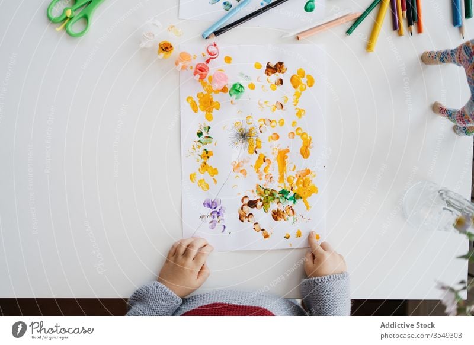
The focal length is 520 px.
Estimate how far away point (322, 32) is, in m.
0.759
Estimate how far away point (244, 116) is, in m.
0.761
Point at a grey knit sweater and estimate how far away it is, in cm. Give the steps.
Location: (246, 302)
Edge pixels: (128, 305), (349, 298)
Apparent span = √((349 − 128)² + (305 − 298)²) = 221 px
Actual span ≈ 32.3 cm
Distance = focal length × actual span / apparent span = 520 × 32.3 / 221 = 76.0 cm
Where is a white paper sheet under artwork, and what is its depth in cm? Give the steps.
Location: (267, 169)
Edge pixels: (247, 249), (263, 46)
Apparent span = √((263 − 247)² + (249 − 46)²) = 204 px
Actual span ≈ 30.0 cm
Distance = focal length × actual span / apparent span = 520 × 30.0 / 204 = 76.5 cm
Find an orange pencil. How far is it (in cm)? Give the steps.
Location: (328, 25)
Edge pixels: (296, 37), (361, 13)
Apparent span = √((361 − 296)² + (37 − 13)²) = 69 px
Actual span ≈ 10.0 cm
Distance = focal length × actual span / apparent span = 520 × 10.0 / 69 = 75.4 cm
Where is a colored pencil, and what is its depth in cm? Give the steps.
Location: (319, 23)
Edge pixels: (282, 38), (351, 10)
Apparent span = √((351 − 282)² + (38 − 10)²) = 74 px
Actual span ≈ 10.9 cm
Distance = focal length × actual span / apparent span = 520 × 10.9 / 74 = 76.6 cm
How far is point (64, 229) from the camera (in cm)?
76.8
